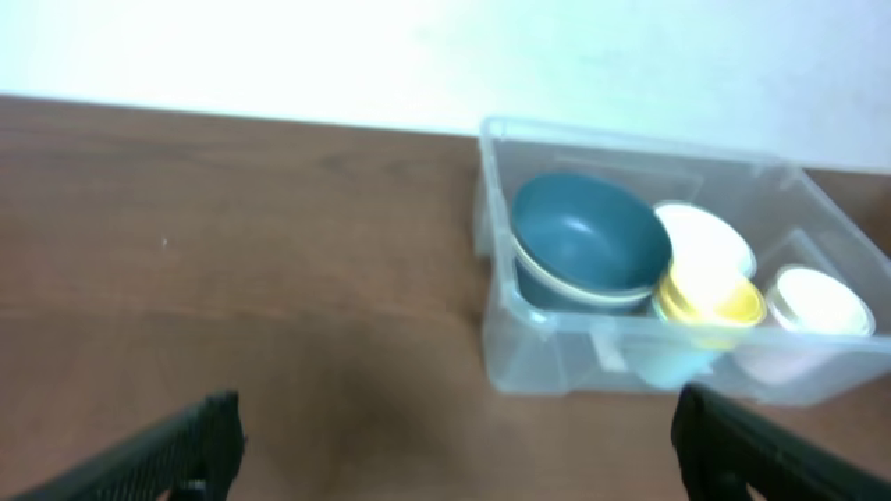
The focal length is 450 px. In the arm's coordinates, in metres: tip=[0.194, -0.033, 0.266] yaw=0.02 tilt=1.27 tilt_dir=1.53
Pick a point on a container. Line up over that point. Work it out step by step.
Container: pixel (554, 352)
Spot straight below the gripper: below the image
Error right in the image: about 0.121 m
Error up in the image: about 0.153 m
Image right, in the arm's axes = (cos(yaw), sin(yaw)) = (cos(0.02), sin(0.02)) = (1.000, 0.020)
Image up, in the arm's axes = (-sin(yaw), cos(yaw)) = (-0.020, 1.000)
Move = error right * image right + error up * image up = 0.121 * (1.000, 0.020) + 0.153 * (-0.020, 1.000) = (0.118, 0.155) m
New position = tip + move = (0.194, -0.033) + (0.118, 0.155) = (0.312, 0.122) m
Length of the move = sqrt(0.118^2 + 0.155^2) = 0.195 m
Lined up before moving (within 0.02 m)? 0.195 >= 0.02, so no
